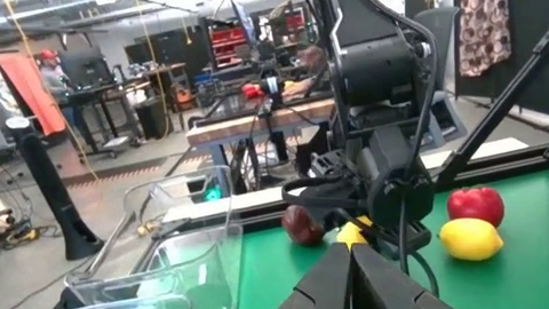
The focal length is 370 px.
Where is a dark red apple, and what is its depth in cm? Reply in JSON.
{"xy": [477, 201], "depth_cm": 46.7}
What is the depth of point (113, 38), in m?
4.496
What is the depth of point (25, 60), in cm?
407.5
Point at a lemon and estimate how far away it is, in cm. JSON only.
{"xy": [471, 240], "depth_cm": 43.1}
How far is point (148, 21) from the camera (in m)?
4.498
